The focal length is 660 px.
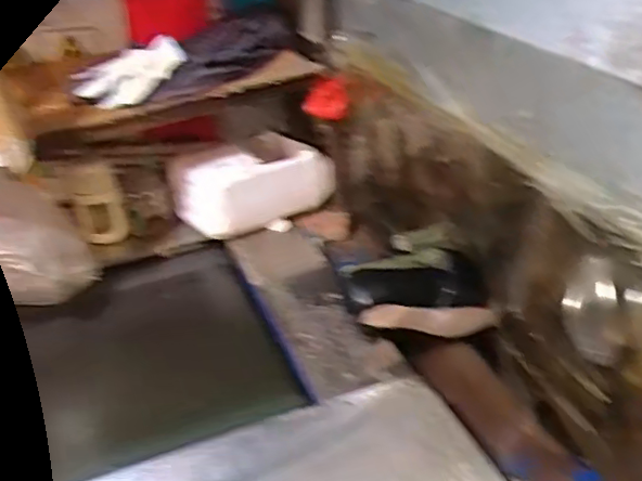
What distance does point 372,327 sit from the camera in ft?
3.067

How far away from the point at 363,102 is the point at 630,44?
527 mm

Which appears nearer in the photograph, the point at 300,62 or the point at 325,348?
the point at 325,348

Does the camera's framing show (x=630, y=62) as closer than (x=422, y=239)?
Yes

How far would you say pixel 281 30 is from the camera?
1.112 meters

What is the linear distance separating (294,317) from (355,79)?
1.237 ft

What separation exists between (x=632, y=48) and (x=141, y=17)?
0.981 m

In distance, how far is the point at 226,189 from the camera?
44.36 inches

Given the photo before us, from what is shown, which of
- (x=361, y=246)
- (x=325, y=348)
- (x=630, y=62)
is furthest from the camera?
(x=361, y=246)

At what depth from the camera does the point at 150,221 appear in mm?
1204

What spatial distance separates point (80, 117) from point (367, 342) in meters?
0.553

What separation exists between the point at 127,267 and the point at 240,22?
0.448m

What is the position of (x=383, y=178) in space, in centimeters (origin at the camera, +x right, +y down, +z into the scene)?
(11.7, -11.7, 124.2)

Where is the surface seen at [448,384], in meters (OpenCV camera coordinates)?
(0.181, 0.205, 0.943)

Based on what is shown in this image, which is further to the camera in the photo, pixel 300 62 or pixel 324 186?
pixel 324 186

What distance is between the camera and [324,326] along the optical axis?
0.951 metres

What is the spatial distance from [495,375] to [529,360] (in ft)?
0.184

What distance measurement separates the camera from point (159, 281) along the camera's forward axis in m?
1.110

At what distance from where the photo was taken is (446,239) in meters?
1.079

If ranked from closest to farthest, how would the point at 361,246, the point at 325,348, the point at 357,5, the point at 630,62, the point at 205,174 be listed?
1. the point at 630,62
2. the point at 325,348
3. the point at 357,5
4. the point at 205,174
5. the point at 361,246

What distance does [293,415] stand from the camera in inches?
31.30

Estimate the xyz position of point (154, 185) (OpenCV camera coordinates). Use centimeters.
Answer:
(-31.1, -10.2, 123.5)

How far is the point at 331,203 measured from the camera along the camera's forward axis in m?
1.240
